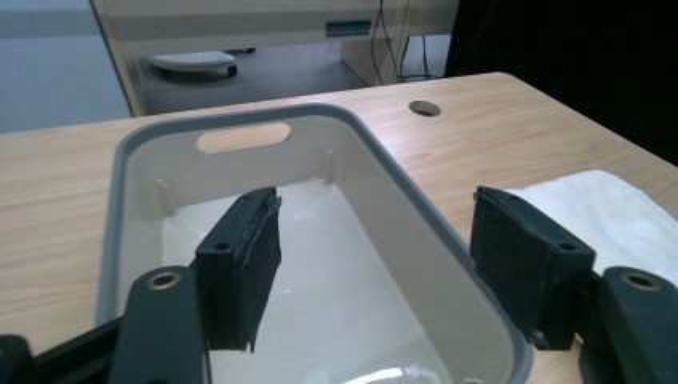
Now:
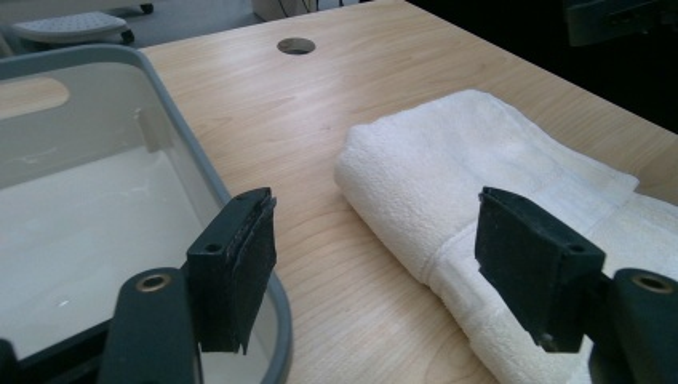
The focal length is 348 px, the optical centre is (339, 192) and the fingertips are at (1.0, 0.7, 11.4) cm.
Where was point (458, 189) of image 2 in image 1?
[606, 255]
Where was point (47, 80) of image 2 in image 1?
[281, 125]
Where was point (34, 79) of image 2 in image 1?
[274, 123]
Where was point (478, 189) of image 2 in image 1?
[622, 257]
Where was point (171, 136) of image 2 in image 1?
[357, 174]
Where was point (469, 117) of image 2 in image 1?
[602, 194]
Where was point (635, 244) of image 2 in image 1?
out of view
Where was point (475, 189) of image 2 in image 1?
[621, 257]
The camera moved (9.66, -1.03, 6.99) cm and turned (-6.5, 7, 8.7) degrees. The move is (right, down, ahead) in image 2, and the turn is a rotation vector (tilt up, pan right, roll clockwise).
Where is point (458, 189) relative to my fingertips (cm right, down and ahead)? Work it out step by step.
Match in image 1: (606, 255)
Lens distortion: small
Corrected for the turn = (606, 255) rotated by (6.5, -7, -8.7) degrees = (545, 177)
Disparity in x = 545 - 458 = 87 px
Pixels from centre = 545 - 339 = 206 px
Depth = (focal length * move right - pixels from centre * move ahead) / disparity = (348 * 9.66 - 206 * 6.99) / 87 = (3361.68 - 1439.94) / 87 = 1921.74 / 87 = 22.1 cm
Right of the camera = (x - centre x) * depth / focal length = (458 - 339) * 22.1 / 348 = 7.6 cm
Down from the camera = (y - centre y) * depth / focal length = (189 - 192) * 22.1 / 348 = -0.2 cm
Offset = (right, down, depth) - fingertips = (7.6, -0.2, 22.1) - (1.0, 0.7, 11.4) = (6.6, -0.9, 10.7) cm
Between the fingers? no
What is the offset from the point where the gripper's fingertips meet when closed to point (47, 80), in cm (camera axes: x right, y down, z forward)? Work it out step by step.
Match in image 1: (281, 125)
Lens distortion: small
Corrected for the turn = (281, 125) rotated by (6.5, -7, -8.7) degrees = (221, 94)
Disparity in x = 221 - 47 = 174 px
Pixels from centre = 221 - 339 = -118 px
Depth = (focal length * move right - pixels from centre * move ahead) / disparity = (348 * 9.66 - (-118) * 6.99) / 174 = (3361.68 - (-824.82)) / 174 = 4186.5 / 174 = 24.1 cm
Right of the camera: about -20.5 cm
Down from the camera: about -7.8 cm
Offset = (right, down, depth) - fingertips = (-20.5, -7.8, 24.1) - (1.0, 0.7, 11.4) = (-21.5, -8.5, 12.7) cm
Between the fingers? no
